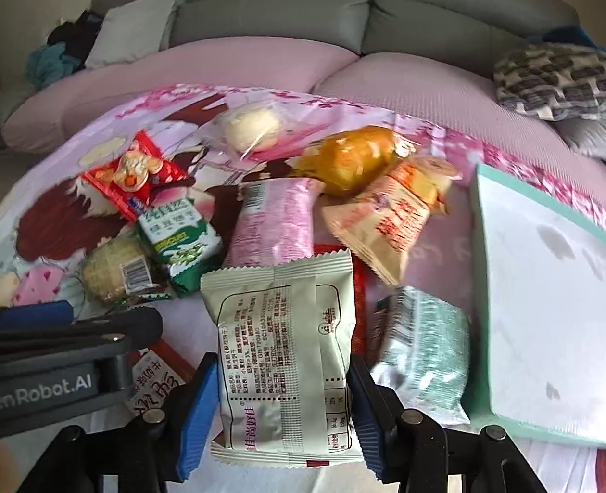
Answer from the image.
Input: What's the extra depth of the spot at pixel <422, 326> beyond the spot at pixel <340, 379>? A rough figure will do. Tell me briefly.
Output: Close to 4 cm.
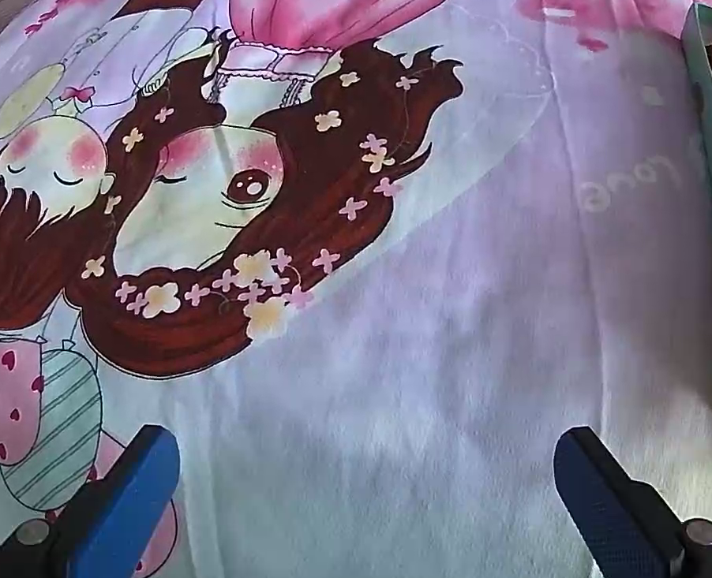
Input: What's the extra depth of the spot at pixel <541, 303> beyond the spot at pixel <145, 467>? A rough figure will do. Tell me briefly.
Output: Close to 7 cm.
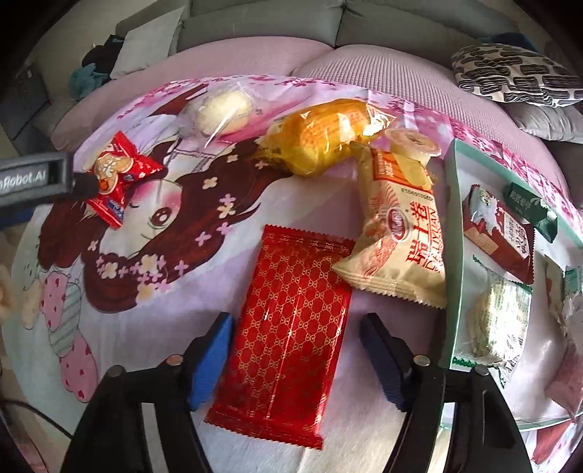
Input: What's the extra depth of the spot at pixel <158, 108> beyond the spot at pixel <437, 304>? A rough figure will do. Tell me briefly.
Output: Close to 13 cm.
